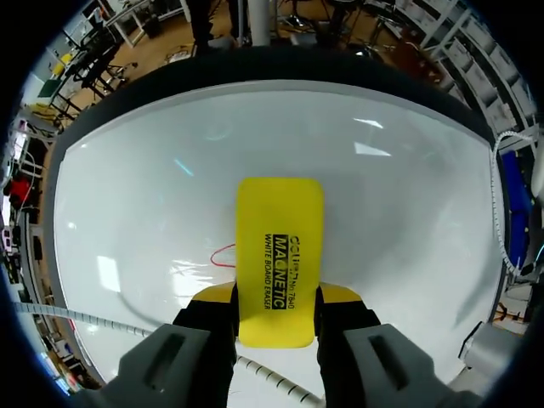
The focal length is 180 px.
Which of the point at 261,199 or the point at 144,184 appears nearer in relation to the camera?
the point at 261,199

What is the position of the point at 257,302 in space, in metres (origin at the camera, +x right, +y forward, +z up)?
(-0.010, 0.087, -0.051)

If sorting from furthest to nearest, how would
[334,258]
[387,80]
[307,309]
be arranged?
1. [387,80]
2. [334,258]
3. [307,309]

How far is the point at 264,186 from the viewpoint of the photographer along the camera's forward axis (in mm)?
91

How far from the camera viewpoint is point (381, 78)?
14.5 cm

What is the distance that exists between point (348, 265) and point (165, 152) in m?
0.179

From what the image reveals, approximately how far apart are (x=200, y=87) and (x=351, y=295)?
0.705ft

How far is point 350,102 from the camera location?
0.136 m

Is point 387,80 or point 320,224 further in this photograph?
point 387,80

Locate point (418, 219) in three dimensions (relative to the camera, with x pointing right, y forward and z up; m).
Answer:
(0.130, 0.126, -0.011)

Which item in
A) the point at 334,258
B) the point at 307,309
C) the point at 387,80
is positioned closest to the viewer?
the point at 307,309

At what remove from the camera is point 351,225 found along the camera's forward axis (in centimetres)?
12.5

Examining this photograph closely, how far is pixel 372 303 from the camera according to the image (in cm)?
11.8

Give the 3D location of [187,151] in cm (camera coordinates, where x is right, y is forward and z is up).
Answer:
(-7.4, 13.1, 4.7)

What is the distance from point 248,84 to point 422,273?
0.243 meters

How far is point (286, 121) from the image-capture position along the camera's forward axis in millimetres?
133

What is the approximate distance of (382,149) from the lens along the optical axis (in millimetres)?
132

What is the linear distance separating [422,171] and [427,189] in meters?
0.019

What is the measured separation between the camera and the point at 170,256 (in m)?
0.122

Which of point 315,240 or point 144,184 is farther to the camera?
point 144,184

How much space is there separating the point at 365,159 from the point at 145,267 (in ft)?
0.687

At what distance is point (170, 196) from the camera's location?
0.127 metres

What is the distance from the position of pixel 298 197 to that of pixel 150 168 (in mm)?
134
